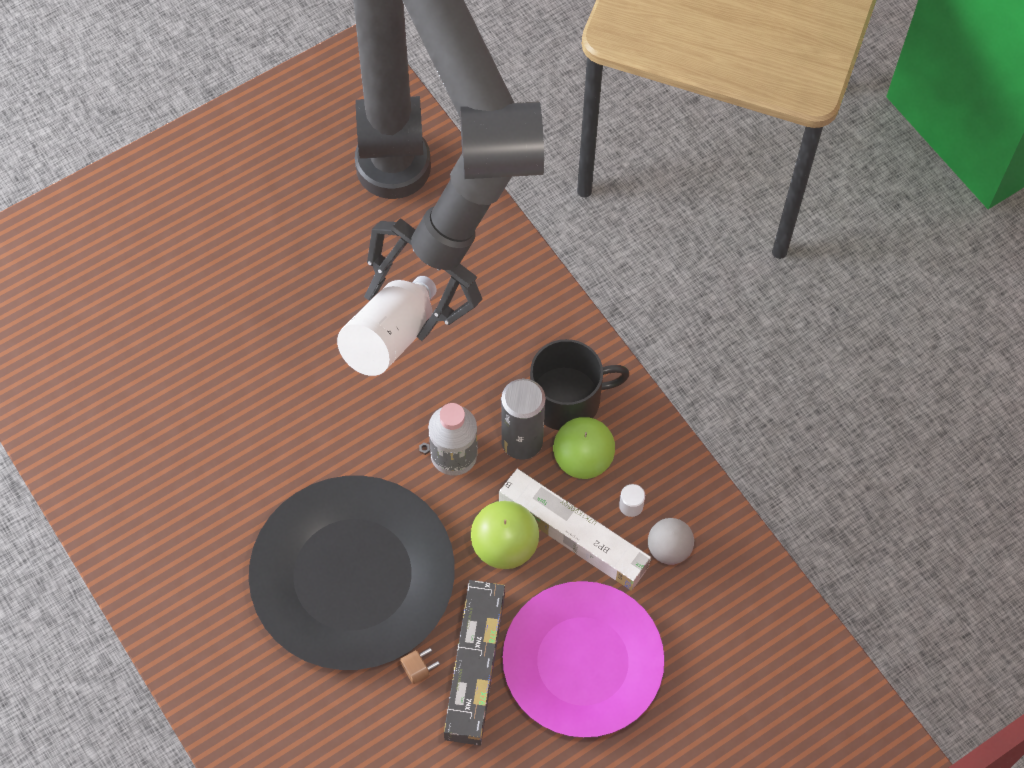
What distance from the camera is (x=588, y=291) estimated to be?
11.062ft

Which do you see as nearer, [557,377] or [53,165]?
[557,377]

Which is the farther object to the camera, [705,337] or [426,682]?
[705,337]

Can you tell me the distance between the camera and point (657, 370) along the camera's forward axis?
3.303 metres

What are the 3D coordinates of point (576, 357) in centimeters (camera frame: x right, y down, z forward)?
(8.2, -3.4, 236.8)

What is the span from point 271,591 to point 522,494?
329 millimetres

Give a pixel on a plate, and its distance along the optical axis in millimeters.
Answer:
[351,572], 2276 millimeters

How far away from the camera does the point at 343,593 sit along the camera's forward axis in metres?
2.265

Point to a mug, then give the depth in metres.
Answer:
[571, 380], 2.392 metres

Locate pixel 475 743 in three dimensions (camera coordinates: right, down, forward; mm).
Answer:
(-43, 423, 2182)

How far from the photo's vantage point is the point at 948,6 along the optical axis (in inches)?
126.57

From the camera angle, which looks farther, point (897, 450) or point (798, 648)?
point (897, 450)

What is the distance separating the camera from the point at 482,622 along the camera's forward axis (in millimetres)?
2216

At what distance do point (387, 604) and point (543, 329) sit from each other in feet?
1.400

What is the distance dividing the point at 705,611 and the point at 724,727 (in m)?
0.145

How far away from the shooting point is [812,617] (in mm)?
2260

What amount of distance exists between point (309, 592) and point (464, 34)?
724 millimetres

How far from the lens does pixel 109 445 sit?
235.2 centimetres

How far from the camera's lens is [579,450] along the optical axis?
2281 millimetres
